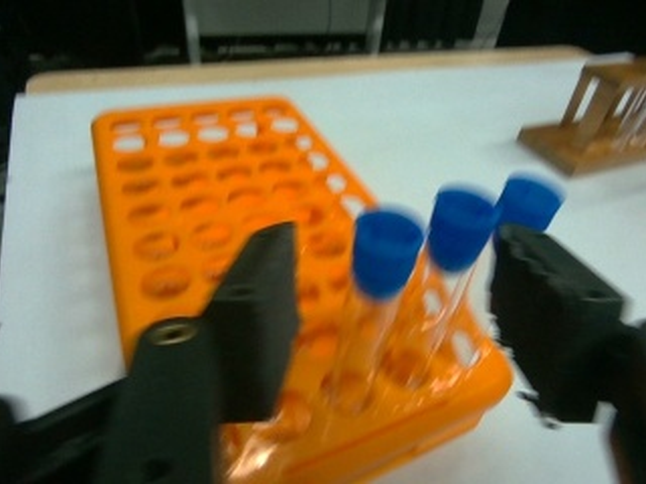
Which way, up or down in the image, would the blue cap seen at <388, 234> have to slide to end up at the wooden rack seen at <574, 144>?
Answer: up
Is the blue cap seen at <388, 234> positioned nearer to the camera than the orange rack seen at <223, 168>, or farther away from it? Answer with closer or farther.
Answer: closer
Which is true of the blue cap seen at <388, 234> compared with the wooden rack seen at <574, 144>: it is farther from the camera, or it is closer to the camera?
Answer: closer
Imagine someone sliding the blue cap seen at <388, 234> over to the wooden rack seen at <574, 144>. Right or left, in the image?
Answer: right
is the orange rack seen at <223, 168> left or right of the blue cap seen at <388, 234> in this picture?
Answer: left
